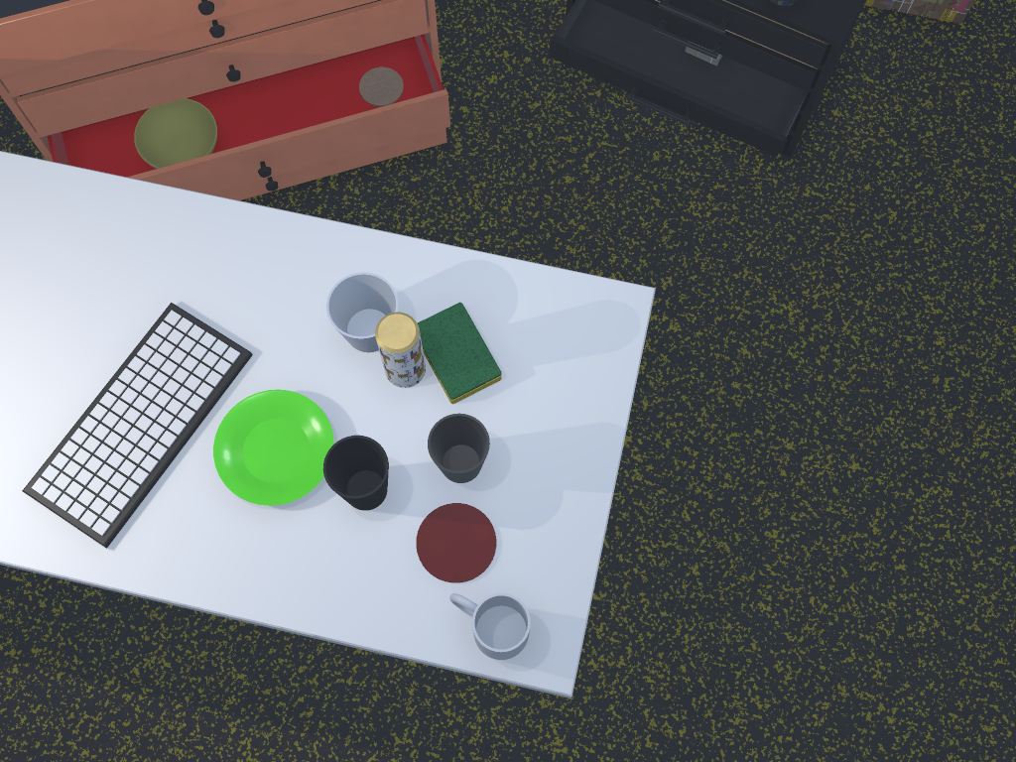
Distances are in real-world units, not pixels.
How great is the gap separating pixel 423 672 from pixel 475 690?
107 millimetres

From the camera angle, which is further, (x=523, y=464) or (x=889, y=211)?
(x=889, y=211)

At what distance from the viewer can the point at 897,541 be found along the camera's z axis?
242.3 cm

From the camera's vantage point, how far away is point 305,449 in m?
1.530

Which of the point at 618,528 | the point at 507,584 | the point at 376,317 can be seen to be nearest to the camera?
the point at 507,584

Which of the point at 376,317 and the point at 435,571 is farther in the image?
the point at 376,317

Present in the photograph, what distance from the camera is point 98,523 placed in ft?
4.872

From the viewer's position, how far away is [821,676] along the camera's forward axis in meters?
2.336

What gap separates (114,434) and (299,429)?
0.753ft

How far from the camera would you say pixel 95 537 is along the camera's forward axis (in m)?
1.482

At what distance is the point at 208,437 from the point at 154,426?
68 mm

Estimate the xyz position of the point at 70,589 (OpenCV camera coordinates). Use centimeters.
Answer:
(-85.9, 41.1, 238.5)

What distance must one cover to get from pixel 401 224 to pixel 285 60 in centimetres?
44.1

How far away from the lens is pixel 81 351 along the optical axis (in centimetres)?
157.7

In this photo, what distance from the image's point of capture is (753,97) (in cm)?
254.5

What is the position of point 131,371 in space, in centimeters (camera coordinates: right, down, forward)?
(-48.1, -1.2, 155.0)

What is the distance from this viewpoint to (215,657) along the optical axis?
2344 millimetres

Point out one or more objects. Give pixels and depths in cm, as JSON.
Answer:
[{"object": "cup", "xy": [357, 471], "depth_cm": 151.9}]
